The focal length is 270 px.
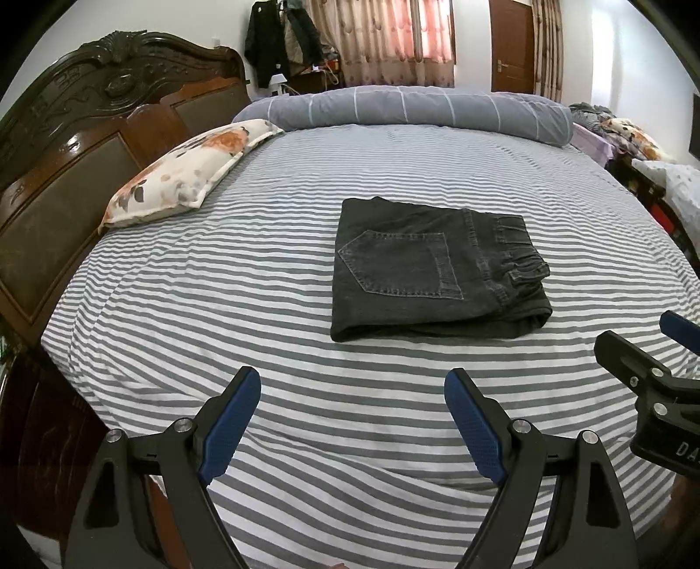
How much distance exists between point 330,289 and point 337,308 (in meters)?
0.043

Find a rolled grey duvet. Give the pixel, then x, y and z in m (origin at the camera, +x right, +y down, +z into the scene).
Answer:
(419, 107), at (0.274, -0.738, 0.843)

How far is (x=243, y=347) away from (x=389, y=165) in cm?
51.3

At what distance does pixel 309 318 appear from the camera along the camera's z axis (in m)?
0.295

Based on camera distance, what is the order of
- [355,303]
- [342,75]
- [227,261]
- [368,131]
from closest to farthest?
1. [355,303]
2. [227,261]
3. [368,131]
4. [342,75]

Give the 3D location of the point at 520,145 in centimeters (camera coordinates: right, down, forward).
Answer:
(63.0, -55.5, 73.0)

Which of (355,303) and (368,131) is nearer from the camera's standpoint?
(355,303)

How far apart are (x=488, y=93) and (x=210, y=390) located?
1342 millimetres

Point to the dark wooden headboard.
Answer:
(88, 131)

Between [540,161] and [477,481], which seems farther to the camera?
[540,161]

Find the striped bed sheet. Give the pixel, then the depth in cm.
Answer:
(262, 306), 31.4 cm

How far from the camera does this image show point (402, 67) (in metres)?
2.314

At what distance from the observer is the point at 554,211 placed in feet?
1.359

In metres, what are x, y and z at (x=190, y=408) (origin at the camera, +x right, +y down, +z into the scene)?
(-0.167, 0.118, 0.229)

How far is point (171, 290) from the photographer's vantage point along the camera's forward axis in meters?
0.355

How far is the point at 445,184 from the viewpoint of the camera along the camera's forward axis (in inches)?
19.18

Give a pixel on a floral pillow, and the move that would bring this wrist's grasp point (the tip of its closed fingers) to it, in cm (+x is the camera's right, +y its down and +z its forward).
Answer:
(188, 174), offset (-36.7, -31.1, 35.9)

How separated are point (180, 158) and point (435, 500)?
855mm

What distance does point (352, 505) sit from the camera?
0.518 feet

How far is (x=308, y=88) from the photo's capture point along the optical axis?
192.8 cm

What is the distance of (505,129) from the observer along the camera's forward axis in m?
0.819
